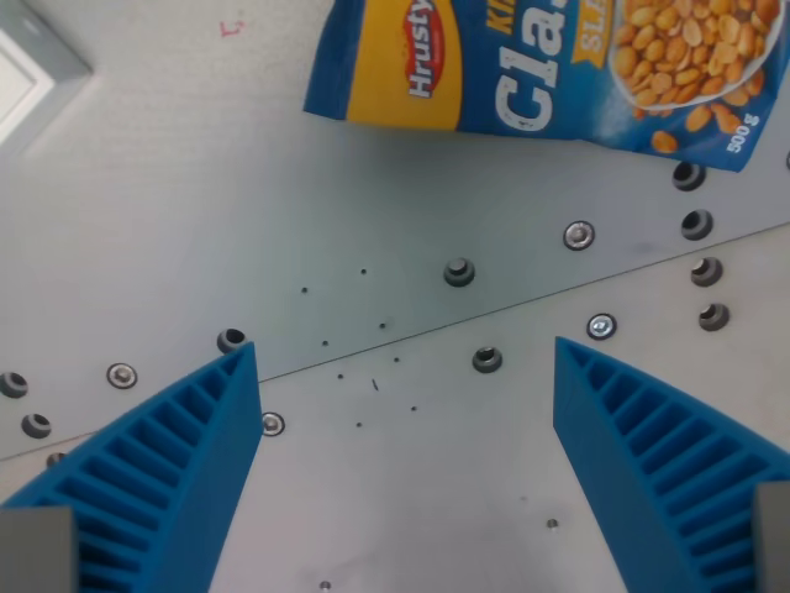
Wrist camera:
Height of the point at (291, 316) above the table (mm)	0
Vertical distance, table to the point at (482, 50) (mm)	33
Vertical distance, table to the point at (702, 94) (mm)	19
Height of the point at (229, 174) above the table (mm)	0
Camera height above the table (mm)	400
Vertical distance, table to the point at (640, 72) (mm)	27
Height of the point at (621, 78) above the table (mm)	28
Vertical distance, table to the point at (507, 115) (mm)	31
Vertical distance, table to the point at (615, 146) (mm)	17
